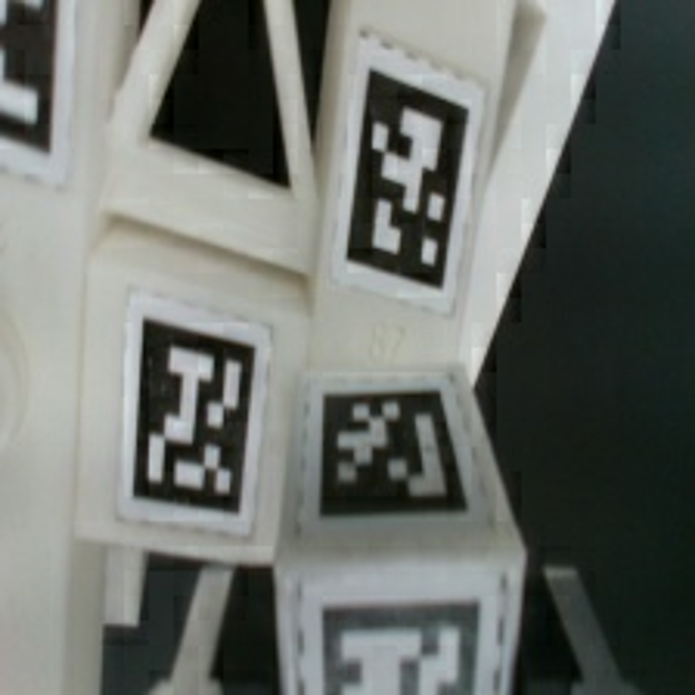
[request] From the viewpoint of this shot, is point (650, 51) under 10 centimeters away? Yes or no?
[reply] No.
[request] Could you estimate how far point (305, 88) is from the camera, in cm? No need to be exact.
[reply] 17 centimeters.
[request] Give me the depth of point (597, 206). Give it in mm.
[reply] 201 millimeters.
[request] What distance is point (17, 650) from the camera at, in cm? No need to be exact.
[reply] 9 centimeters.
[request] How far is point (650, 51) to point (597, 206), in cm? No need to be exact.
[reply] 4 centimeters.
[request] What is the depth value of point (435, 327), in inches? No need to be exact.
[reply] 4 inches.
